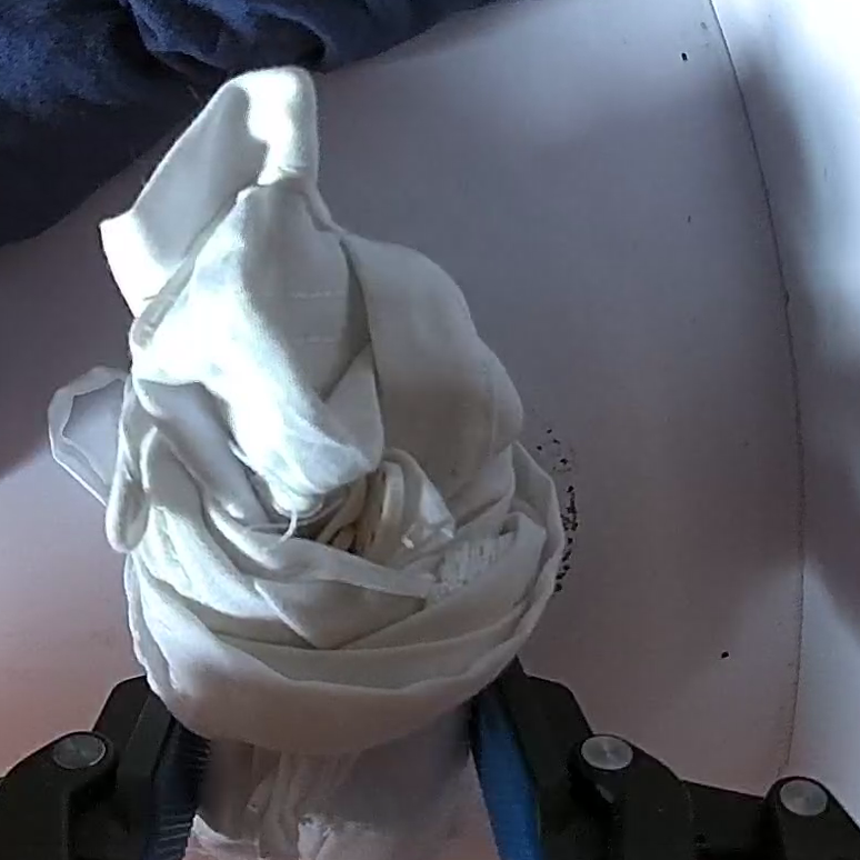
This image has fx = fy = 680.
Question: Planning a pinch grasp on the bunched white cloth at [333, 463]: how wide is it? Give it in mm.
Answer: It's about 58mm across.

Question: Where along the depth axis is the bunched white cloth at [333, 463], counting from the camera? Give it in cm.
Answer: 7.8cm from the camera.

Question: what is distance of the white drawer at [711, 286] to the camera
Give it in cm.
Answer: About 15.3cm from the camera.

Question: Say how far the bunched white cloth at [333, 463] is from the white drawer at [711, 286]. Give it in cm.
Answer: Around 12.8cm, point to point.

